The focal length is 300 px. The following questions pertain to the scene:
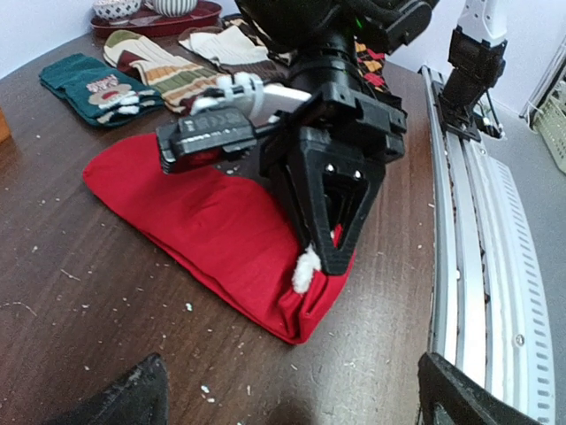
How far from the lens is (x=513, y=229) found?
0.263 metres

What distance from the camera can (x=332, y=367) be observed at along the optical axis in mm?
159

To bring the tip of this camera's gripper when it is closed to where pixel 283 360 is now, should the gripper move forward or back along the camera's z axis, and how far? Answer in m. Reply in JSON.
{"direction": "forward", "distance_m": 0.064}

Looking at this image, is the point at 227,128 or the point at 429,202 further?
the point at 429,202

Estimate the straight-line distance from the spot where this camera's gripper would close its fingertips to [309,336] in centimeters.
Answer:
6.6

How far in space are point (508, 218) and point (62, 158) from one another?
47.2 cm

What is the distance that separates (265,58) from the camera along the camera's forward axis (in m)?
0.403

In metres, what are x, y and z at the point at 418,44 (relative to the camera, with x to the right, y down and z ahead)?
(0.289, -0.397, 0.551)

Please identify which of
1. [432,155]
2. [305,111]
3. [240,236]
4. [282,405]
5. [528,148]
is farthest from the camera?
[528,148]

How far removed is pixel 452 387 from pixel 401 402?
4.00 inches

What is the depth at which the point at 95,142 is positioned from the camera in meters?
0.244

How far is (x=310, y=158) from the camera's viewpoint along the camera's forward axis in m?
0.168

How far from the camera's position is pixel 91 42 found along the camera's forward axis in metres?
0.421

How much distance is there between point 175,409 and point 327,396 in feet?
0.276

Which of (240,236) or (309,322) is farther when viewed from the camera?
(240,236)

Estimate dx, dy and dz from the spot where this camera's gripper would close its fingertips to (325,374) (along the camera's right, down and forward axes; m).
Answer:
(0.019, 0.037, 0.062)

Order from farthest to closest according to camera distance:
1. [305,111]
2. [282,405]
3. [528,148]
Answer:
[528,148] > [305,111] > [282,405]

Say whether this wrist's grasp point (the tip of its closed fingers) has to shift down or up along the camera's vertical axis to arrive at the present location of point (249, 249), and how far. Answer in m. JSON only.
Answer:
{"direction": "up", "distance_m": 0.034}

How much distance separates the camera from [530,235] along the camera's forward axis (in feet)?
0.869

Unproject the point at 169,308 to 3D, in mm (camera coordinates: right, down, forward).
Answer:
(-73, 53, 164)

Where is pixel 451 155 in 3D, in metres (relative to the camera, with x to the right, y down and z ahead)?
(0.204, -0.083, 0.335)

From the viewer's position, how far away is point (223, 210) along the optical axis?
0.202m

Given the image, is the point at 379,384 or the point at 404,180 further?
the point at 404,180

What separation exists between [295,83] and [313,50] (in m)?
0.030

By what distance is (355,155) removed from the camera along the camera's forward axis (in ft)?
0.598

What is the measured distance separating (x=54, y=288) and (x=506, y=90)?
85.0 centimetres

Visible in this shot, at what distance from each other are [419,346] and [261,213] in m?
0.142
